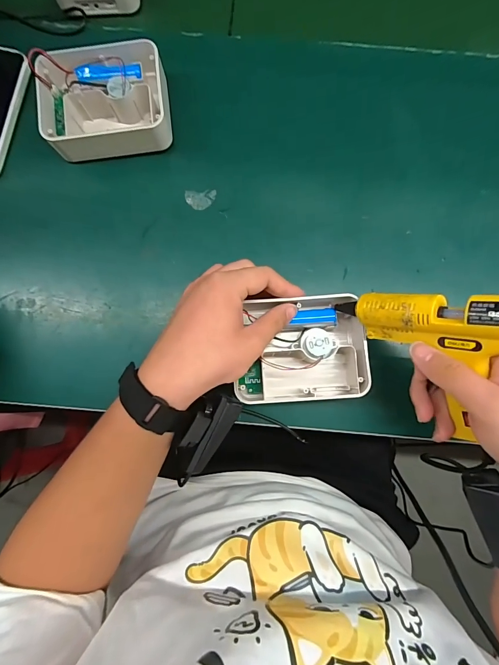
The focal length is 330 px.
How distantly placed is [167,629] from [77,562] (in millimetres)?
84

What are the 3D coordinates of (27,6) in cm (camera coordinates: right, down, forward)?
(-29.3, -43.1, 44.2)

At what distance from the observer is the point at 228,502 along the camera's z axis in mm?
399

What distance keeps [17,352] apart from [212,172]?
296 mm

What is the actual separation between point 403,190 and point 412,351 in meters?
0.201

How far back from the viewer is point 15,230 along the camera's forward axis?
0.408m

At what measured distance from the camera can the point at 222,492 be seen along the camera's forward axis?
0.414 m

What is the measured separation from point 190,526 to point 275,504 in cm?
10.1

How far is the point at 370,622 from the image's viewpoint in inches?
10.33

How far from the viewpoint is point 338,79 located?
1.190ft

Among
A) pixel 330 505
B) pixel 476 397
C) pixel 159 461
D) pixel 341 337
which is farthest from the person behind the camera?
pixel 330 505

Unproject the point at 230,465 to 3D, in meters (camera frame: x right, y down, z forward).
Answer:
(-0.033, 0.228, 0.574)

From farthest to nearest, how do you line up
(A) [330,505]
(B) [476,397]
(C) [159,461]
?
(A) [330,505]
(C) [159,461]
(B) [476,397]

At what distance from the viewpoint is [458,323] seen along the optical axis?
23.9cm

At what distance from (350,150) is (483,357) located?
0.262 m

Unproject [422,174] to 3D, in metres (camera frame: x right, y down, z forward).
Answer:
(0.191, -0.174, 0.369)

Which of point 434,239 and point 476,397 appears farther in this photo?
point 434,239

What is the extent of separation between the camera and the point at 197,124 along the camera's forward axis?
1.242ft

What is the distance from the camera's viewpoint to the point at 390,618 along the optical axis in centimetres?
27.2

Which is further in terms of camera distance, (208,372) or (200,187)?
(200,187)

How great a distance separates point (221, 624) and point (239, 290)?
0.259 m

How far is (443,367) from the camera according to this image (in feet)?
0.813

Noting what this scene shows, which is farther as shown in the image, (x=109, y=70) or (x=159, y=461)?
(x=109, y=70)
